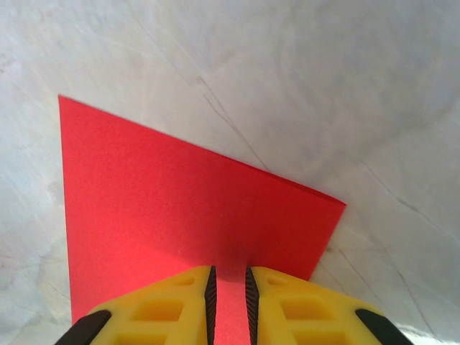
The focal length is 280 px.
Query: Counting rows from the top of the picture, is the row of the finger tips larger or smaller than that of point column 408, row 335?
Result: smaller
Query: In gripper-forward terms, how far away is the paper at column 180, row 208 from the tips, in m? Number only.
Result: 0.010
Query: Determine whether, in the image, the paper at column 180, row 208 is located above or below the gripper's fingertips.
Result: above
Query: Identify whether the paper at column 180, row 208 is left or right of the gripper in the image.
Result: left
